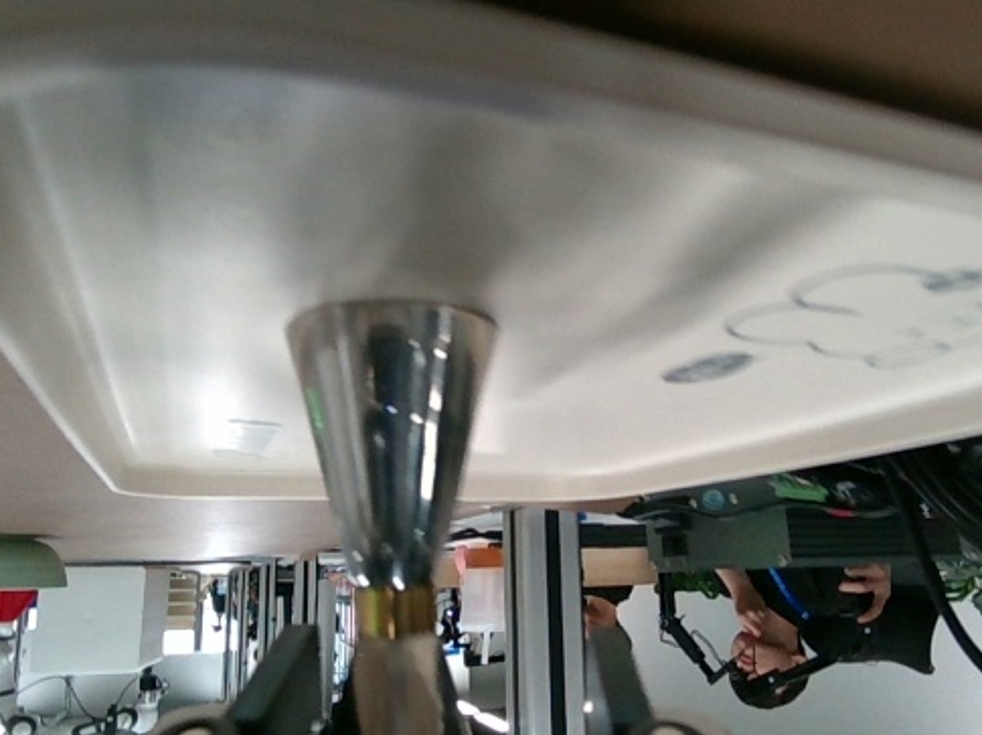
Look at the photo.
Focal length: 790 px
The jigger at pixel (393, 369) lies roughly 2.9 in from the fingertips.
